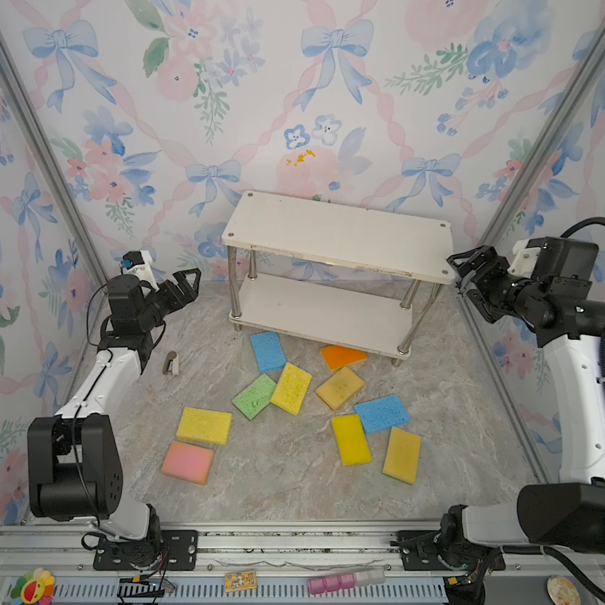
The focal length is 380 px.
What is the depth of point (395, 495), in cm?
82.6
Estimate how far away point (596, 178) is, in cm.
79.6
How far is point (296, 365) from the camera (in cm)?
102.1
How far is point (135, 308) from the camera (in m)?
0.67
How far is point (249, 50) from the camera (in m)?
0.78
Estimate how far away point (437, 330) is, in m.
1.12
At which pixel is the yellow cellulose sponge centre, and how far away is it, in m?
(289, 392), 0.957 m
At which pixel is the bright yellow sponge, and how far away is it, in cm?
(351, 433), 90.9 cm
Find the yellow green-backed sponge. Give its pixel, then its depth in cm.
(402, 463), 85.3 cm
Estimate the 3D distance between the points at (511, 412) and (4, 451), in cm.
120.2
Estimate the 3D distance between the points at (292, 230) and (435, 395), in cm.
56.7
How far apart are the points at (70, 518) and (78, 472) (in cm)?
5.4
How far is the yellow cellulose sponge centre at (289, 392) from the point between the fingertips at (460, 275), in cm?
47.2
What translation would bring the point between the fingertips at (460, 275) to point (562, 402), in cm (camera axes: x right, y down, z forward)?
-1.3, 19.1, -26.9
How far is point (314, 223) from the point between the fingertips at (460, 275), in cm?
33.1
